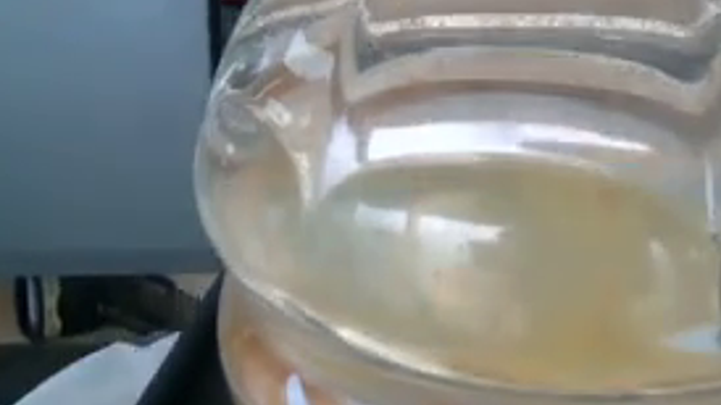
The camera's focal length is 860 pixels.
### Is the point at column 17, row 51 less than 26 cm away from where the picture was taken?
no

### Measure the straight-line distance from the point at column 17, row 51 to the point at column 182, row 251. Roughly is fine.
15 cm

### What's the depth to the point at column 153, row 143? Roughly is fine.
53 cm

